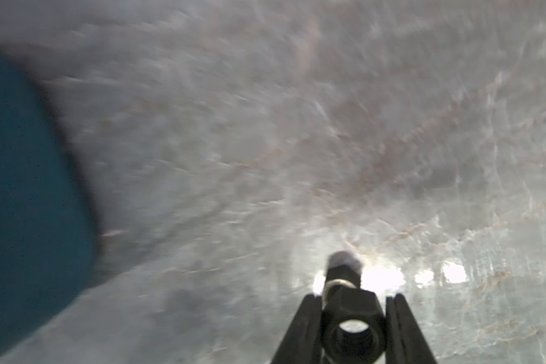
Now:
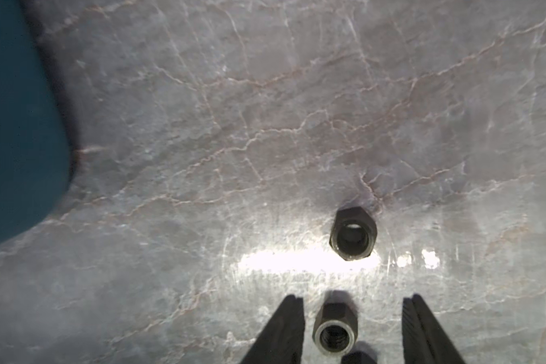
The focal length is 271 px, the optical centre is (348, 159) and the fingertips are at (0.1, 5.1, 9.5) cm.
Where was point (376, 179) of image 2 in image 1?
[357, 238]
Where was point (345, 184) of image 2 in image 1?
[330, 244]
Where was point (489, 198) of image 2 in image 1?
[466, 246]
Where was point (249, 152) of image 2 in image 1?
[243, 224]
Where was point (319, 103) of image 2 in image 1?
[299, 176]
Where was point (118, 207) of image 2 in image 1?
[137, 280]
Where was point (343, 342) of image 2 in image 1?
out of view
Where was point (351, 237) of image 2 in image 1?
[340, 292]
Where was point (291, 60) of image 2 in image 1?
[271, 142]
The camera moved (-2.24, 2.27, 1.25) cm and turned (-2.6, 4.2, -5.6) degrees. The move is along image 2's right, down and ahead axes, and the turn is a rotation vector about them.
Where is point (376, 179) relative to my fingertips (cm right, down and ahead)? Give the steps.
In image 1: (357, 238)
Lens distortion: small
Without the rotation = (357, 238) rotated by (2.6, -4.2, 5.6) degrees = (330, 224)
Disparity in x = 330 - 376 = -46 px
Pixels from centre = 330 - 348 = -18 px
Depth = (focal length × move right - pixels from centre × move ahead) / disparity = (271 × (-2.24) - (-18) × 1.25) / (-46) = (-607.04 - (-22.5)) / (-46) = -584.54 / (-46) = 12.7 cm
Right of the camera = (x - centre x) × depth / focal length = (376 - 348) × 12.7 / 271 = 1.3 cm
Down from the camera = (y - centre y) × depth / focal length = (179 - 159) × 12.7 / 271 = 0.9 cm
From the fingertips = (right, down, depth) - fingertips = (1.3, 0.9, 12.7) - (0.1, 5.1, 9.5) = (1.2, -4.2, 3.2) cm
Would the fingertips close on that exact spot? no
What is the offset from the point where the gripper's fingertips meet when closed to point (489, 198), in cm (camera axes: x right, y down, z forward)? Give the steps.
In image 1: (466, 246)
Lens distortion: small
Without the rotation = (466, 246) rotated by (2.6, -4.2, 5.6) degrees = (434, 240)
Disparity in x = 434 - 489 = -55 px
Pixels from centre = 434 - 348 = 86 px
Depth = (focal length × move right - pixels from centre × move ahead) / disparity = (271 × (-2.24) - 86 × 1.25) / (-55) = (-607.04 - 107.5) / (-55) = -714.54 / (-55) = 13.0 cm
Right of the camera ≈ 6.8 cm
Down from the camera ≈ 1.7 cm
From the fingertips = (right, down, depth) - fingertips = (6.8, 1.7, 13.0) - (0.1, 5.1, 9.5) = (6.7, -3.4, 3.5) cm
Would the fingertips close on that exact spot? no
